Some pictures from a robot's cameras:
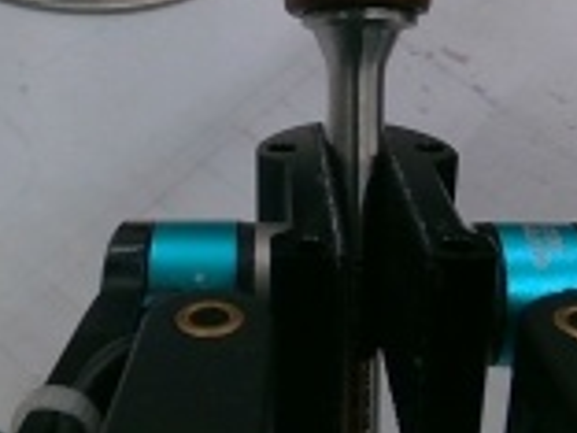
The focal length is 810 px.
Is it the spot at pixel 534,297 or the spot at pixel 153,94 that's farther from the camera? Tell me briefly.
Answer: The spot at pixel 153,94 is the farther one.
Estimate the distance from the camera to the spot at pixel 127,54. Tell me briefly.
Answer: It's 25.5 centimetres away.
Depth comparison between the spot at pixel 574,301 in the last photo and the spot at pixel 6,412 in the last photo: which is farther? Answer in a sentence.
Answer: I'd go with the spot at pixel 6,412 in the last photo.
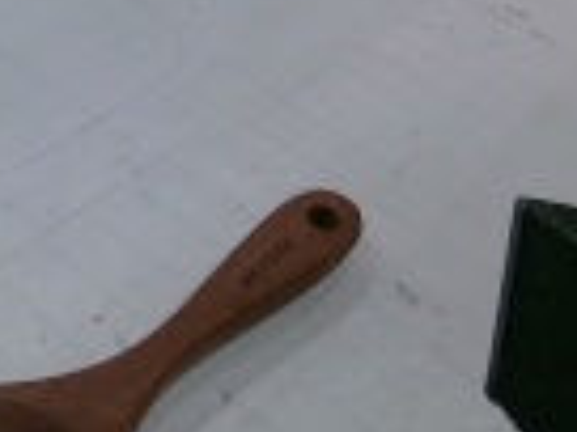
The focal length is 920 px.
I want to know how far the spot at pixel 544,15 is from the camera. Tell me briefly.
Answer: 44.7 centimetres or so.
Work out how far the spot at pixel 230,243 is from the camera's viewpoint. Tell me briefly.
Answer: Somewhere near 28.2 centimetres.
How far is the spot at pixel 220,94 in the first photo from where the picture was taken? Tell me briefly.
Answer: About 25.5 centimetres from the camera.
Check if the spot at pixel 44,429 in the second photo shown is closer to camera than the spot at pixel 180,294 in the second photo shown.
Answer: Yes
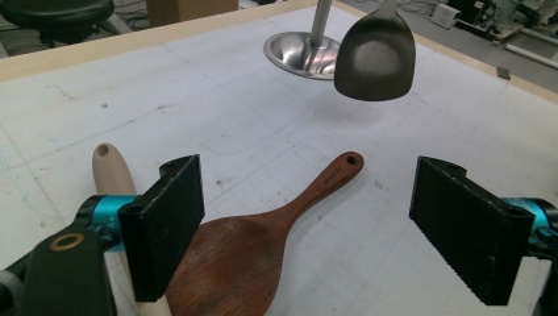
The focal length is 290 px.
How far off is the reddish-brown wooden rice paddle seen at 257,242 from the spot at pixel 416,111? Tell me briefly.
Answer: Just about 28.3 centimetres.
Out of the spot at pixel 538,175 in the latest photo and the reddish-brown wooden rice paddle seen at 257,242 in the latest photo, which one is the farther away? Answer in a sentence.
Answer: The spot at pixel 538,175 in the latest photo is the more distant one.
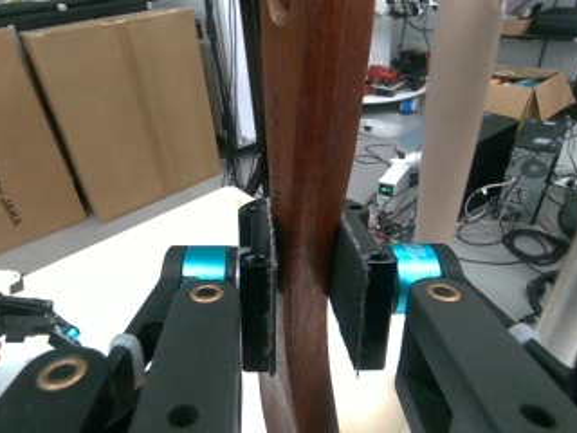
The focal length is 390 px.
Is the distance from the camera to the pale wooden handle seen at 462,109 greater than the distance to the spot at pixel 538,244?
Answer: No
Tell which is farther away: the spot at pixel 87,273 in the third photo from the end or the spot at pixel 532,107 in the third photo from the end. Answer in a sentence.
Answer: The farther one is the spot at pixel 532,107 in the third photo from the end.
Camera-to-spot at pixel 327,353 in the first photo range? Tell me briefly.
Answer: Around 8.0 centimetres.
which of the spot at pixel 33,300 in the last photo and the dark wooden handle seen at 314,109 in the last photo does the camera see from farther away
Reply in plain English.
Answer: The spot at pixel 33,300 in the last photo, I'd say.
